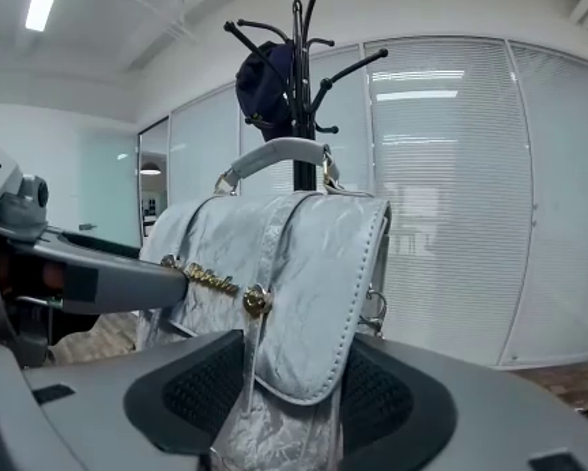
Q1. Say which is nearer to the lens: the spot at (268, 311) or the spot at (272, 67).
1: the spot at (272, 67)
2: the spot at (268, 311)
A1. 2

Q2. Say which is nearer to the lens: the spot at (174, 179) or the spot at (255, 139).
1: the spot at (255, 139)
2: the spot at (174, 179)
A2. 1

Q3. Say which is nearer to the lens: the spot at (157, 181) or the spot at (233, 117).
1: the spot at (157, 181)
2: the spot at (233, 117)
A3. 2

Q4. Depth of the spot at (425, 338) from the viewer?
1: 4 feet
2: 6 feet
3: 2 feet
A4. 1

